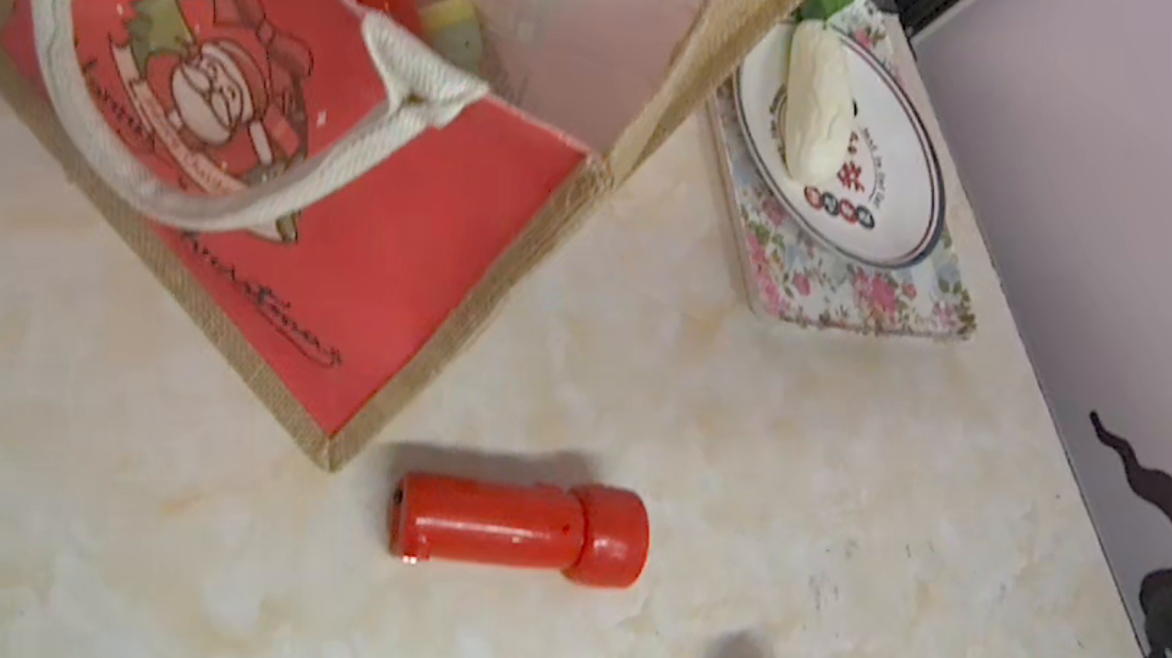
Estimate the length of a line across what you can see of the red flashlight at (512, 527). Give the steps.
Real size ≈ 12.3 cm
Edge pixels: (393, 517), (647, 540)
Apparent size = √((647 - 393)² + (540 - 517)²) = 255 px
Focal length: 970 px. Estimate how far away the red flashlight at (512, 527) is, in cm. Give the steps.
Depth = focal length · real size / apparent size = 970 · 12.3 / 255 = 46.8 cm
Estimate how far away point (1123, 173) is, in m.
0.79
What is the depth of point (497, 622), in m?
0.46
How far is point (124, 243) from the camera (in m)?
0.44
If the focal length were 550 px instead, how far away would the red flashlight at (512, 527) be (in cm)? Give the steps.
Depth = focal length · real size / apparent size = 550 · 12.3 / 255 = 26.5 cm
